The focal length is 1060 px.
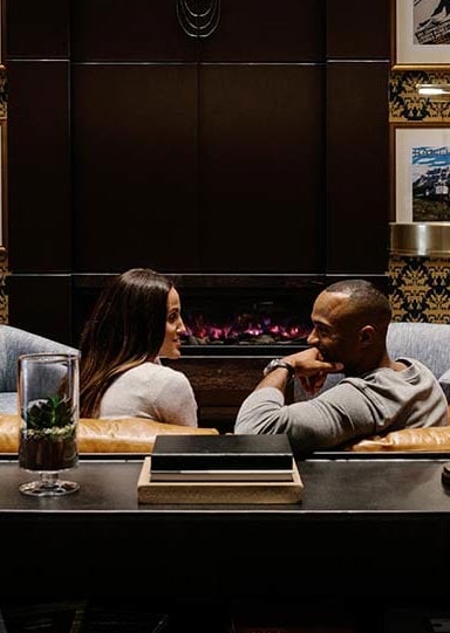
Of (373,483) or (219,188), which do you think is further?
(219,188)

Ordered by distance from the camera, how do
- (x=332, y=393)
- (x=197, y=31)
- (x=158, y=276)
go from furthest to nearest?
(x=197, y=31), (x=158, y=276), (x=332, y=393)

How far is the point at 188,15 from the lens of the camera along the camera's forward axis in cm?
601

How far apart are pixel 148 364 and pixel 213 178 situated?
3376 millimetres

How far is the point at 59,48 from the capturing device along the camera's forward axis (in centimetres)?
593

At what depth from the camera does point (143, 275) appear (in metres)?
3.03

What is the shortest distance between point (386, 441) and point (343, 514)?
0.56 metres

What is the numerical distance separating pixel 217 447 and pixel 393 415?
2.09 ft

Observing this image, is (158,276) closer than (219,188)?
Yes

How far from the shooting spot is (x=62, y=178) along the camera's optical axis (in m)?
6.02

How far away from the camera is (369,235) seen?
6.11 metres

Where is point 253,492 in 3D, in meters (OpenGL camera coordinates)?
(0.05, -0.31, -1.90)

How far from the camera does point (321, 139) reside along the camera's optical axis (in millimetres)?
6150

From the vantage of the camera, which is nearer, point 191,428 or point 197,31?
point 191,428

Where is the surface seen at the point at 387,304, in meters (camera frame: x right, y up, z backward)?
(0.40, 0.03, -2.65)

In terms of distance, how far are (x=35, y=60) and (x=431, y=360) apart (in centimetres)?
276

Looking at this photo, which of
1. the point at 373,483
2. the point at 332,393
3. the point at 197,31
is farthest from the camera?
the point at 197,31

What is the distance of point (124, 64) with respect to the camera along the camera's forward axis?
604cm

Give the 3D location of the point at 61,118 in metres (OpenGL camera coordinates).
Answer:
(-0.94, 1.13, -5.98)

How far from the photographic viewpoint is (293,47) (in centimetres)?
608

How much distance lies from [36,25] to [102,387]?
3.61 m

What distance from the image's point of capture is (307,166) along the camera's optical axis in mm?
6168

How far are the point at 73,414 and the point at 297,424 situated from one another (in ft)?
1.65
